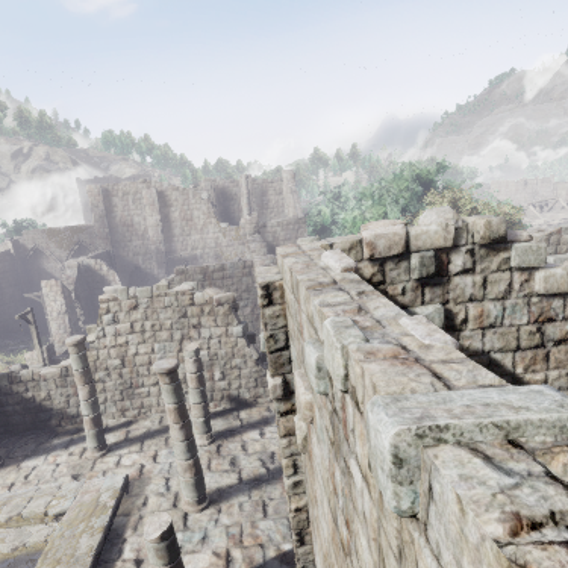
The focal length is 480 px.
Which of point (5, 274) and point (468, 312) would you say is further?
point (5, 274)

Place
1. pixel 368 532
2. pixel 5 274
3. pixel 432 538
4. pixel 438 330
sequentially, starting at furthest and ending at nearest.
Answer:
pixel 5 274 → pixel 438 330 → pixel 368 532 → pixel 432 538

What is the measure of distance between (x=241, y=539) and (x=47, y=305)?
2715 centimetres

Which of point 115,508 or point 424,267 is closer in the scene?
point 424,267

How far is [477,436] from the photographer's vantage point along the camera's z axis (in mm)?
1681

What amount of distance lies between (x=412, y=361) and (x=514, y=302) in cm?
577

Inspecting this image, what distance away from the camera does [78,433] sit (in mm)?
16852

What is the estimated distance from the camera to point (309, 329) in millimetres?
4802

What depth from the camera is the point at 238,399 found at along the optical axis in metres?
18.0

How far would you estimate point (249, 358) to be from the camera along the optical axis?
1768cm

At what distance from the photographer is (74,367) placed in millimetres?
14596

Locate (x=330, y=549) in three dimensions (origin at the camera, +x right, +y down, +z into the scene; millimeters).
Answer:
(475, 2683, 4613)

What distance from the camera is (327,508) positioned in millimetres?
4570

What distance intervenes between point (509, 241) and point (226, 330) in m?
11.6

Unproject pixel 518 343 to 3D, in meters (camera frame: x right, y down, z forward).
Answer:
(3.78, 0.99, 7.79)

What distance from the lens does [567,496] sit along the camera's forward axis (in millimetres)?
1325

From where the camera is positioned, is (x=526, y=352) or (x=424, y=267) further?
(x=526, y=352)

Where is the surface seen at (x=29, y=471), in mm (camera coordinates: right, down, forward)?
(-8056, 5970, 14639)

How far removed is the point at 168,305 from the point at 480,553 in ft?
54.3

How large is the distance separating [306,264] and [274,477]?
9201 millimetres

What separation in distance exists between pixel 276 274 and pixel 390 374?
4.76 metres

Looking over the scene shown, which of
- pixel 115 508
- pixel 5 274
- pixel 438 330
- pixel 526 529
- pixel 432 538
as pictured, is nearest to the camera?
pixel 526 529

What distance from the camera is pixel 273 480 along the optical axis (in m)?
13.0
